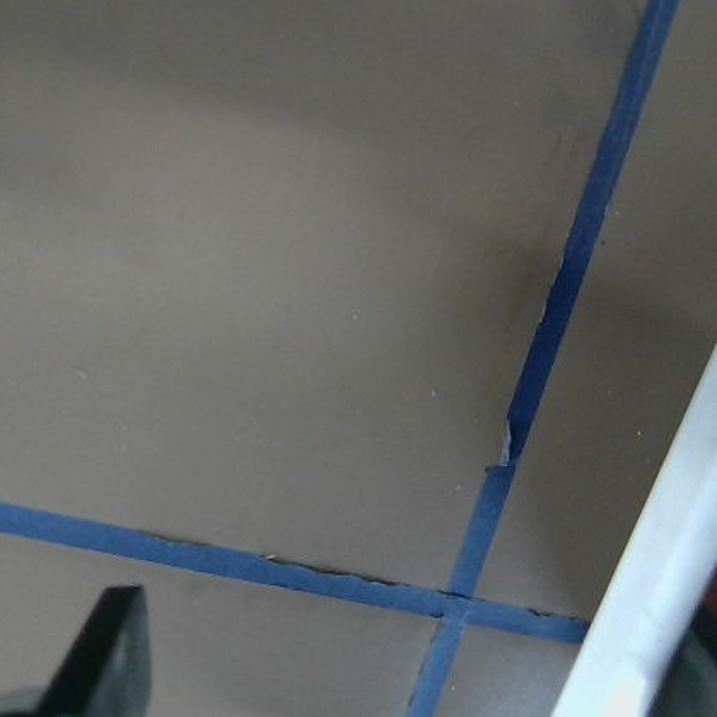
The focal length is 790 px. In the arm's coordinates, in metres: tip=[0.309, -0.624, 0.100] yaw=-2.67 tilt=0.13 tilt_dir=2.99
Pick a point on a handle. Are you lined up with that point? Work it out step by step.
Handle: at (697, 495)
Spot straight below the gripper: (329, 435)
Error right in the image: about 0.041 m
Error up in the image: about 0.036 m, after correcting for the viewing angle (in raw pixels, the point is below the landing spot)
Image right, in the arm's axes = (cos(yaw), sin(yaw)) = (cos(-2.67), sin(-2.67)) = (-0.891, -0.454)
Image up, in the arm's axes = (-sin(yaw), cos(yaw)) = (0.454, -0.891)
Move = error right * image right + error up * image up = 0.041 * (-0.891, -0.454) + 0.036 * (0.454, -0.891) = (-0.020, -0.051) m
Goal = tip + move = (0.309, -0.624) + (-0.020, -0.051) = (0.289, -0.675) m
Distance to move = sqrt((-0.020)^2 + (-0.051)^2) = 0.055 m
Lined up (within 0.02 m)? 0.055 >= 0.02, so no
